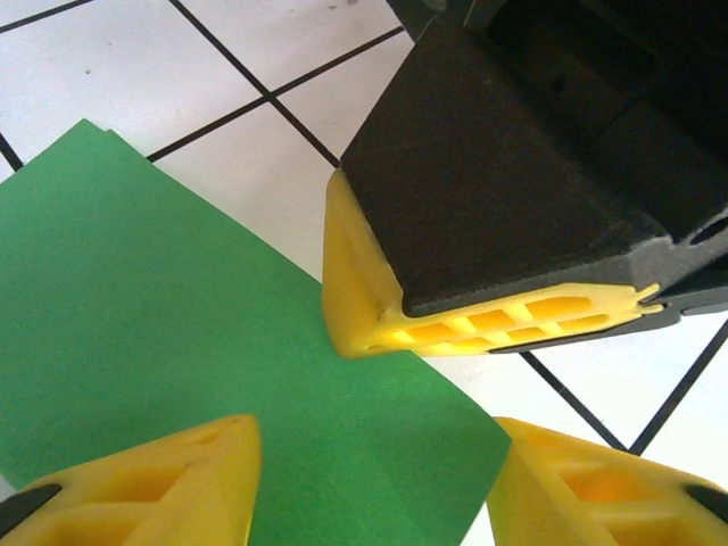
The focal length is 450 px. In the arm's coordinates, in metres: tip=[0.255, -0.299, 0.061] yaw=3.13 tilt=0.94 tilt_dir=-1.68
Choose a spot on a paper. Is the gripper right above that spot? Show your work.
Paper: pixel (155, 321)
Where the gripper would land: (346, 459)
Error right in the image ≈ -0.065 m
Error up in the image ≈ 0.042 m
Image right, in the arm's axes = (cos(yaw), sin(yaw)) = (cos(3.13), sin(3.13)) = (-1.000, 0.012)
Image up, in the arm's axes = (-sin(yaw), cos(yaw)) = (-0.012, -1.000)
Move = error right × image right + error up × image up = -0.065 × (-1.000, 0.012) + 0.042 × (-0.012, -1.000) = (0.064, -0.043) m
New position = tip + move = (0.255, -0.299) + (0.064, -0.043) = (0.319, -0.342) m
Length of the move = √(0.064² + (-0.043)²) = 0.077 m
Lined up (within 0.02 m)? 0.077 ≥ 0.02, so no
